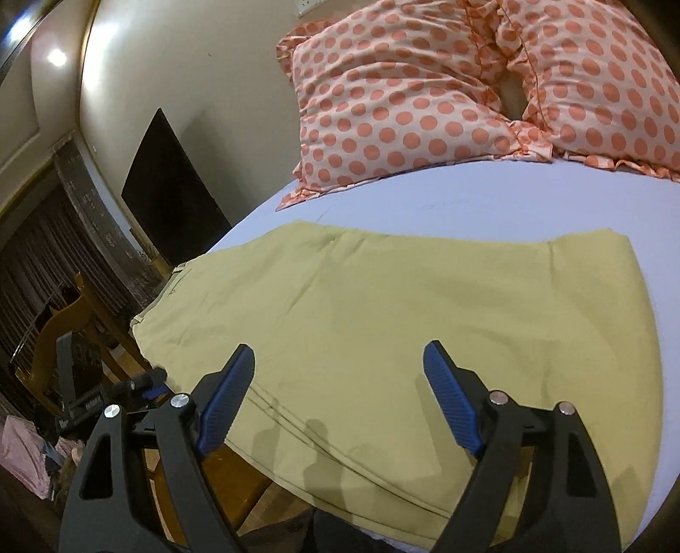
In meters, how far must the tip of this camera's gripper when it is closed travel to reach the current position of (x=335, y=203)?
0.346

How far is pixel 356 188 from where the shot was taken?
0.455 meters

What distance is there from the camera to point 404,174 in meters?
0.407

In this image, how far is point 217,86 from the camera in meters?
0.621

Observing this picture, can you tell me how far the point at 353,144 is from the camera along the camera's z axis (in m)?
0.427

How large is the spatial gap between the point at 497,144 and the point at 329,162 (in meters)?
0.304

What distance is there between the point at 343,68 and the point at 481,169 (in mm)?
329

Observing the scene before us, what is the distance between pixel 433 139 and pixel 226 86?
27.45 inches

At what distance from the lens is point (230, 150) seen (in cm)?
80.2

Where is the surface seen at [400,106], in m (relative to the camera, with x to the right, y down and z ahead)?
(0.100, -0.286, 0.366)

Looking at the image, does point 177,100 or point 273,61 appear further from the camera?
point 177,100

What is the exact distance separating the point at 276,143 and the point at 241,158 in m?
0.178

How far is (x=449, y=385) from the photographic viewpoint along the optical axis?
88 mm

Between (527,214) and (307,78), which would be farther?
(307,78)

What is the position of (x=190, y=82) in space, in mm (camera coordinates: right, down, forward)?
(-538, -700, 627)

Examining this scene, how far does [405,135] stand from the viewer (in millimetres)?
371

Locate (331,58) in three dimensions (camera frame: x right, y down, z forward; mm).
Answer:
(-18, -444, 395)

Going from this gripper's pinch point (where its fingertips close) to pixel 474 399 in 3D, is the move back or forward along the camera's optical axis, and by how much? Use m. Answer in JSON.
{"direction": "back", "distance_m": 0.055}

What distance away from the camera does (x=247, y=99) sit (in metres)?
0.633

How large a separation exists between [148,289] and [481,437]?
113.30 inches

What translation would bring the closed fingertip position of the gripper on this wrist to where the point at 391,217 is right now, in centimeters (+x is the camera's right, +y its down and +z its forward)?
(6.2, -11.1, 18.7)

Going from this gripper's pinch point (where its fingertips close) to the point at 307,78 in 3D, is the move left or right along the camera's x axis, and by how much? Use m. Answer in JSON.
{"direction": "left", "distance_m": 0.074}

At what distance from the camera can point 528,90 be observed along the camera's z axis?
26.5 cm

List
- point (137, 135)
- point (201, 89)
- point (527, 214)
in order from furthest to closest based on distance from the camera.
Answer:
point (137, 135), point (201, 89), point (527, 214)

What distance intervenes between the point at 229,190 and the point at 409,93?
0.815m

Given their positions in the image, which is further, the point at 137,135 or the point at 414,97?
the point at 137,135

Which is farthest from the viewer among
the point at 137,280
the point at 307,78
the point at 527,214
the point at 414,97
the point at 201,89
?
the point at 137,280
